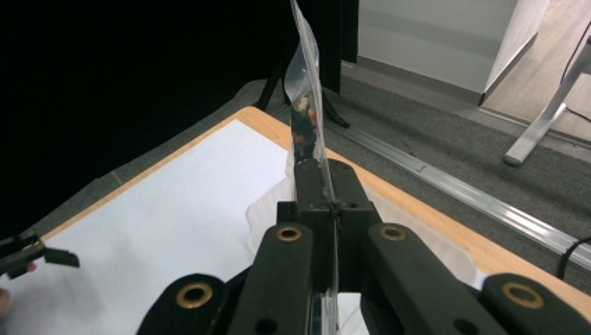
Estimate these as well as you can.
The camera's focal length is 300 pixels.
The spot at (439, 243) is 92 millimetres above the work surface.
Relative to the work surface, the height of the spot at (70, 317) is 0 millimetres.
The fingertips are 310 millimetres off the work surface.
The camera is 398 millimetres above the work surface.
